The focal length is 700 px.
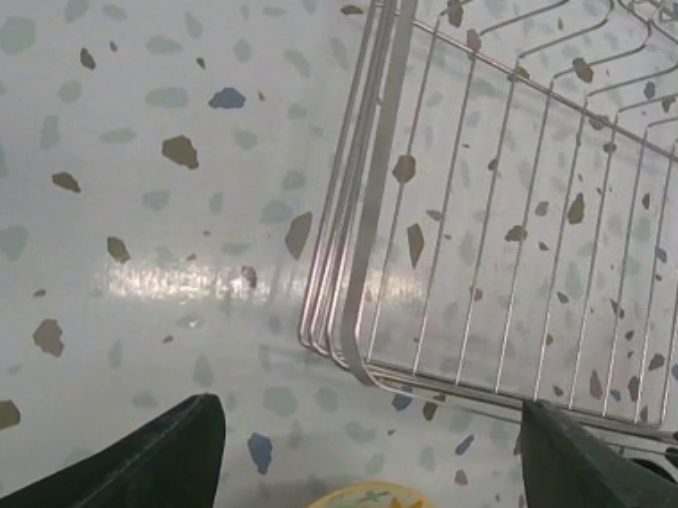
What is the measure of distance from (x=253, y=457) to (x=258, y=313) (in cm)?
7.4

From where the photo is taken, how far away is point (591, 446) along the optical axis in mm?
106

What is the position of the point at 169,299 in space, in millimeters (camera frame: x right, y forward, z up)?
(-83, 353, -23)

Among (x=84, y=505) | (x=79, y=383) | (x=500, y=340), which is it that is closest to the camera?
(x=84, y=505)

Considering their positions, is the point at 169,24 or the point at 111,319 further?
the point at 169,24

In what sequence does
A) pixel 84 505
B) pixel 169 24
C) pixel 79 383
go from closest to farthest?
1. pixel 84 505
2. pixel 79 383
3. pixel 169 24

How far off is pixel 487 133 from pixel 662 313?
0.202 metres

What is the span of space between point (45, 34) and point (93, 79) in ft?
0.090

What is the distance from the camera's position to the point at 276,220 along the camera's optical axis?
0.381m

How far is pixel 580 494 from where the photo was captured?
0.308ft

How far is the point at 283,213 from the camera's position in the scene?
0.383m

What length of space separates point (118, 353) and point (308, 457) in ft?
0.370

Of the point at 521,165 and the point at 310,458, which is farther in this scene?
the point at 521,165

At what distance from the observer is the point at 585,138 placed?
0.488m

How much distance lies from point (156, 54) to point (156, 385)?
164 millimetres

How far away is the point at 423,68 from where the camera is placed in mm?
432

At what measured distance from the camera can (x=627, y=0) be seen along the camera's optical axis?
0.522 meters

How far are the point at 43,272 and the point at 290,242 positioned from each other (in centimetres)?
12.1

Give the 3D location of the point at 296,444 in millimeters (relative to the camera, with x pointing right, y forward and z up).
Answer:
(-23, 372, -102)

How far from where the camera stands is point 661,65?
0.532 m

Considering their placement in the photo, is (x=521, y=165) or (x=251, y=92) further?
(x=521, y=165)

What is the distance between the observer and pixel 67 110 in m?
0.342

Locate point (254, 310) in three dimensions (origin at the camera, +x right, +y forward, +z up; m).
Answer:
(-0.043, 0.371, -0.030)
